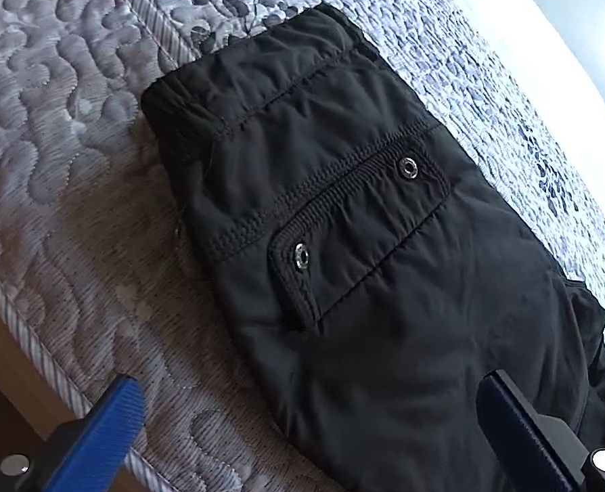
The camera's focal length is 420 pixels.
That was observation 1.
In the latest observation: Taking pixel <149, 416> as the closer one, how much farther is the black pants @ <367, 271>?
4.3 cm
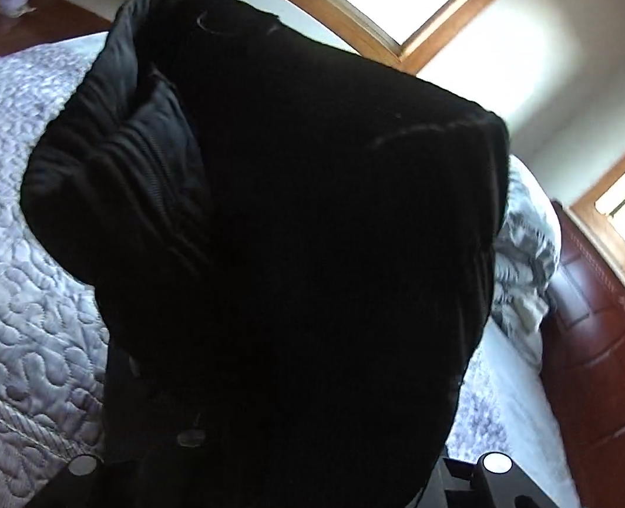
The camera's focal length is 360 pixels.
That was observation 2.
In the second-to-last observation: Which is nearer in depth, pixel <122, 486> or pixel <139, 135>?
pixel <122, 486>
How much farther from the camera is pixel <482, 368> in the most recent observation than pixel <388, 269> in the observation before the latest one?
63.5 cm
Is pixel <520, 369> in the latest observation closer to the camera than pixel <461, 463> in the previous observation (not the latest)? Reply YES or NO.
NO
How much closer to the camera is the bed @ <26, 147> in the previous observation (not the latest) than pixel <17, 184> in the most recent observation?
11.4 cm
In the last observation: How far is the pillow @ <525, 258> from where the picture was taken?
116.9 cm
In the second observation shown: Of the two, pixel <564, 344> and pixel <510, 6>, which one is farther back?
pixel <510, 6>
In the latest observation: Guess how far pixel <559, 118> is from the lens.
200.9 cm
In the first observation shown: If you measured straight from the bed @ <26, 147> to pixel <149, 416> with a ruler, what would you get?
14.3 cm
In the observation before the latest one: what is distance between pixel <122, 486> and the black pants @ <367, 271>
15.7 cm
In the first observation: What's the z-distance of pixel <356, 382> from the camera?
19.3 cm
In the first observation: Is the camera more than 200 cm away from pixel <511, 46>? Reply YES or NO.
NO
